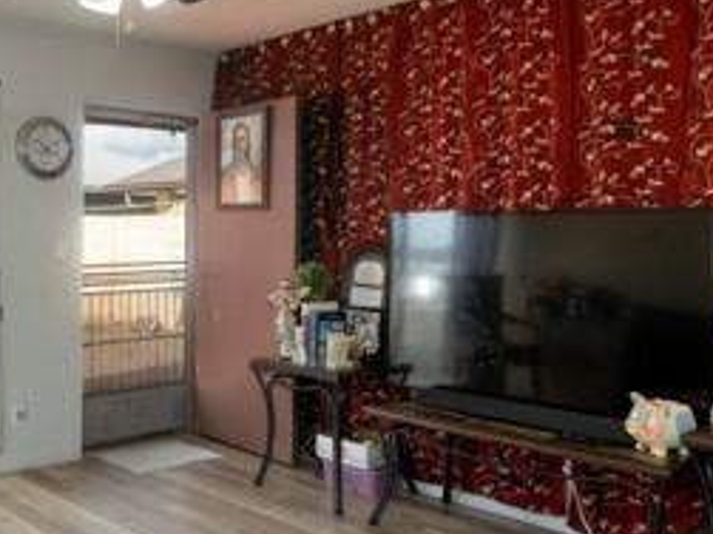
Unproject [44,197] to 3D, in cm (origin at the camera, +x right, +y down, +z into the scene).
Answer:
(-174, -39, 447)

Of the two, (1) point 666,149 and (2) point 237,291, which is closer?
(1) point 666,149

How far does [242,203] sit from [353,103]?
0.86 m

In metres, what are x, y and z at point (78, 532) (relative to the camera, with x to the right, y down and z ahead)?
(-1.22, 1.17, 3.53)

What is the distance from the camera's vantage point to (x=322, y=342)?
4.36 meters

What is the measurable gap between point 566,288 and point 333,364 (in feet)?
3.82

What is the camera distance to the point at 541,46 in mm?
4013

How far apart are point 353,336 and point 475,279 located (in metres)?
0.73

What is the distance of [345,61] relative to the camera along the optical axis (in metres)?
4.78

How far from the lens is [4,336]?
14.2 feet

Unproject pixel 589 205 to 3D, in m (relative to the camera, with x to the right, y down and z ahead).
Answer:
(0.92, -0.26, 3.88)

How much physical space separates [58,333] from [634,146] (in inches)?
119

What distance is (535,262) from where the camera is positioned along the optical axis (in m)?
3.73

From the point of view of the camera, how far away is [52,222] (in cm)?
452

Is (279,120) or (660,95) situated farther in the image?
(279,120)

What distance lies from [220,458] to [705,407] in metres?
2.59

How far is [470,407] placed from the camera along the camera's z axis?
3.82 m

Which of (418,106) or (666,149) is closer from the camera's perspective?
(666,149)

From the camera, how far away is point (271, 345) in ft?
16.1

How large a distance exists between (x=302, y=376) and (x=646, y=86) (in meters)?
1.96

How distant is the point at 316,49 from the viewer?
4.91 meters
